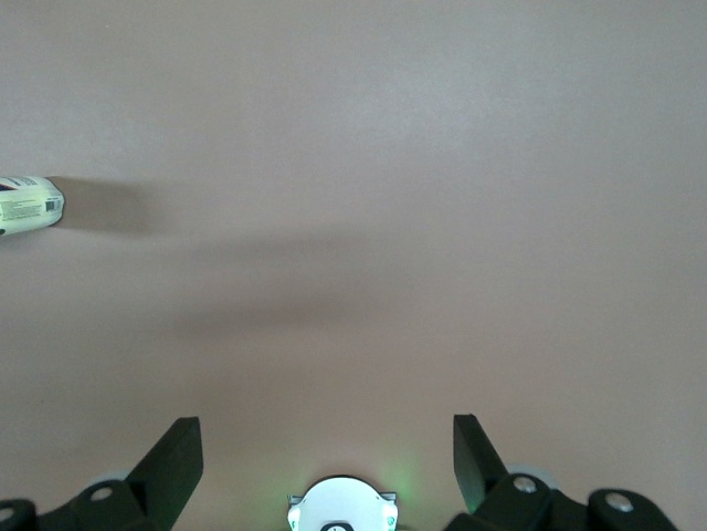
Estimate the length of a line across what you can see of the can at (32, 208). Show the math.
Real size ≈ 7.2 cm
Edge pixels: (32, 177), (32, 229)
Size in the image = 229 − 177 = 52 px
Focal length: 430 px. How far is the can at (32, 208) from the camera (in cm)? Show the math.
Depth = focal length × real size ÷ size in the image = 430 × 7.2 ÷ 52 = 59.5 cm
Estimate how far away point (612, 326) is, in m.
0.652
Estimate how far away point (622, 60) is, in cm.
56.1
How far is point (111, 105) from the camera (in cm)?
58.6
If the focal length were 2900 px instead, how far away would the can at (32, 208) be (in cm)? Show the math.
Depth = focal length × real size ÷ size in the image = 2900 × 7.2 ÷ 52 = 401.5 cm
